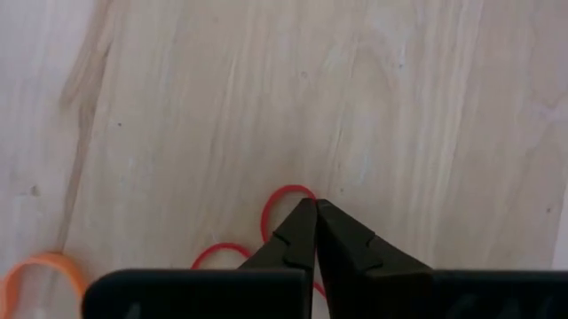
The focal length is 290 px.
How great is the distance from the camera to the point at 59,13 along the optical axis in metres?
0.088

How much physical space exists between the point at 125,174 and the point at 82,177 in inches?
0.51

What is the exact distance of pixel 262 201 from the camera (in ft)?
0.308

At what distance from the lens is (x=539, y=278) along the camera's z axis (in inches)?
1.35

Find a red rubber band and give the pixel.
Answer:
[286,197]

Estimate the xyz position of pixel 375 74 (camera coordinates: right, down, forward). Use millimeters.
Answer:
(30, -29, 95)

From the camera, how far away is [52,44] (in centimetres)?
8.8

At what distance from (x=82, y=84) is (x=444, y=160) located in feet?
0.391

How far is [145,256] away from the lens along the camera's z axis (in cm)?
9.1

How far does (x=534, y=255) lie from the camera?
3.98 inches

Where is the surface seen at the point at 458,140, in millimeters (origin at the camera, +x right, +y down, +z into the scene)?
(60, -7, 98)

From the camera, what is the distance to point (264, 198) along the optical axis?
3.70 inches

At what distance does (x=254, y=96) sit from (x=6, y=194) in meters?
0.081

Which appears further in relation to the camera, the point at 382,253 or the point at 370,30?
the point at 370,30

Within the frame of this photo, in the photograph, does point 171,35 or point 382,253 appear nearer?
point 382,253

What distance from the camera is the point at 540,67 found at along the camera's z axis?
0.100 metres

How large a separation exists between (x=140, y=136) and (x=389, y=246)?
0.078 meters
